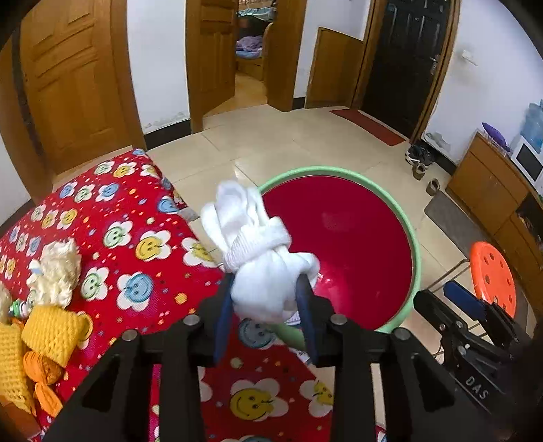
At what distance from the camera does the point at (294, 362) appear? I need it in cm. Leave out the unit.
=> 13.0
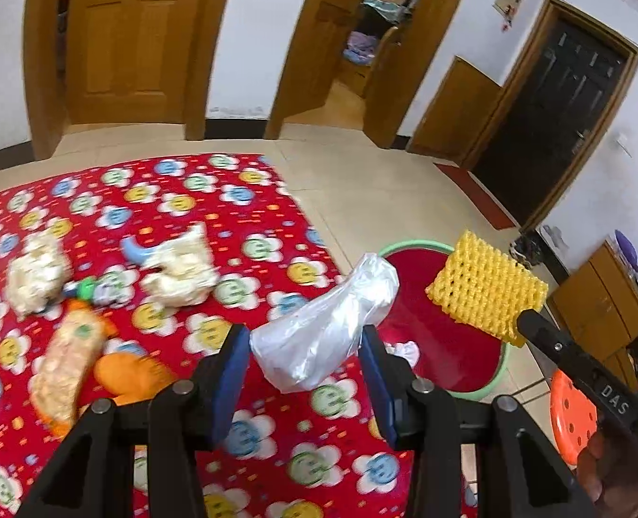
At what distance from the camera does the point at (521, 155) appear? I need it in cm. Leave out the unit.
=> 195.3
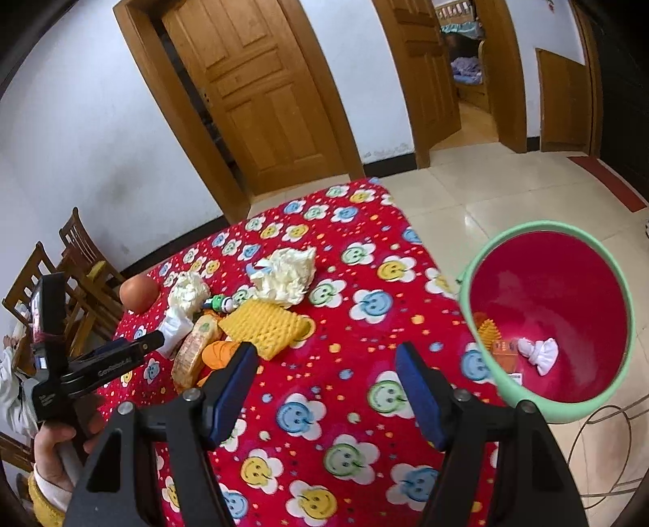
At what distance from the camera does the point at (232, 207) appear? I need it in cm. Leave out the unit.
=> 158.5
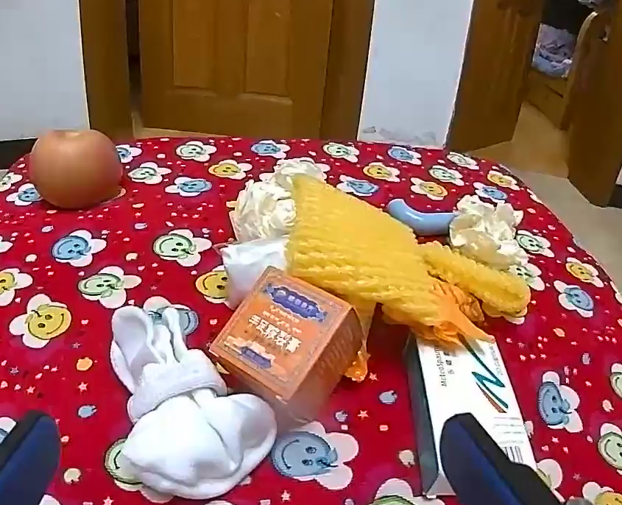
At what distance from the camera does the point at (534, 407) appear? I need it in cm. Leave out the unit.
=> 21.8
